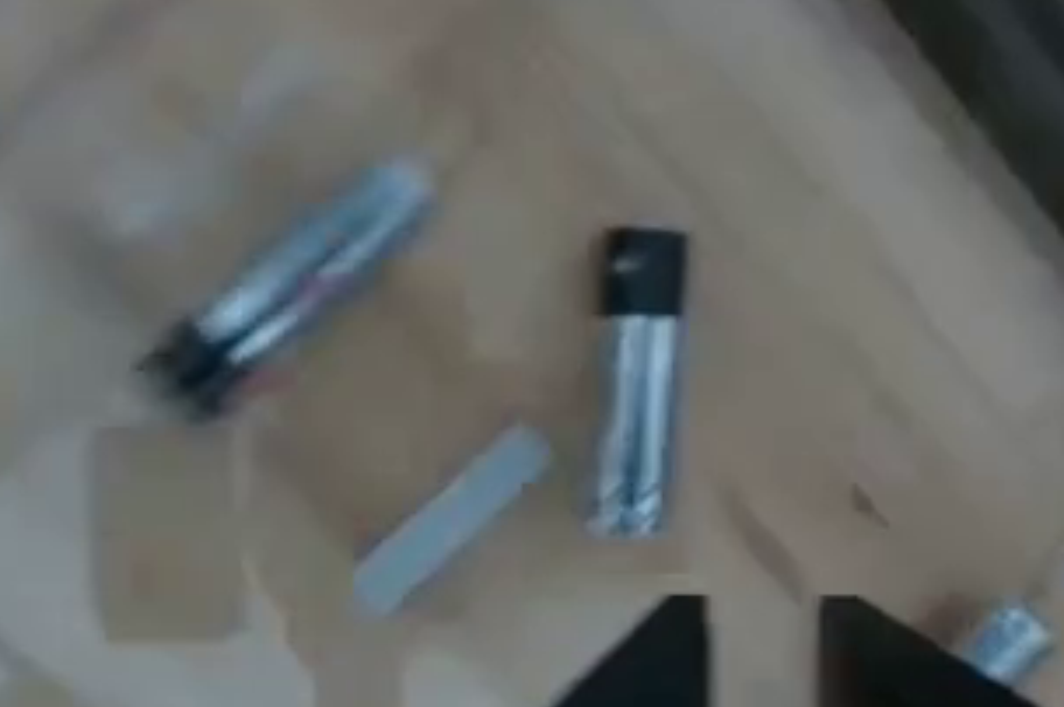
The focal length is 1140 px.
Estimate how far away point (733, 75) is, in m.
0.199
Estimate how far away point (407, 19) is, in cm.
18.5
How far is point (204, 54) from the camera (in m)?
0.179
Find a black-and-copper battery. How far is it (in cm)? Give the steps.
Location: (645, 253)
Edge pixels: (625, 538), (647, 230)
Size in the image = sqrt((647 - 625)^2 + (538 - 230)^2) = 309 px
Actual size: about 5.2 cm
Depth = focal length * actual size / size in the image = 1140 * 5.2 / 309 = 19.2 cm
